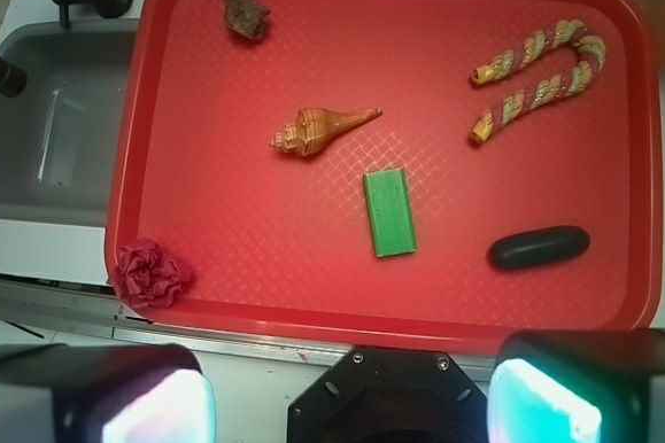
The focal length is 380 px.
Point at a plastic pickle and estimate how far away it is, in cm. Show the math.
Position in the image: (539, 247)
Endpoints: (488, 258), (589, 237)
Span in pixels = sqrt((589 - 488)**2 + (258 - 237)**2) = 103 px
True span ~ 7.5 cm
Distance from the camera = focal length * true span / span in pixels = 380 * 7.5 / 103 = 27.7 cm
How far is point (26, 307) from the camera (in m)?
0.295
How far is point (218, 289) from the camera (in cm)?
28.6
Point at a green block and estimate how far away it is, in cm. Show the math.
Position in the image: (389, 212)
Endpoints: (383, 170), (396, 255)
Span in pixels = sqrt((396 - 383)**2 + (255 - 170)**2) = 86 px
True span ~ 6.2 cm
Distance from the camera = focal length * true span / span in pixels = 380 * 6.2 / 86 = 27.4 cm
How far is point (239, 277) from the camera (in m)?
0.286
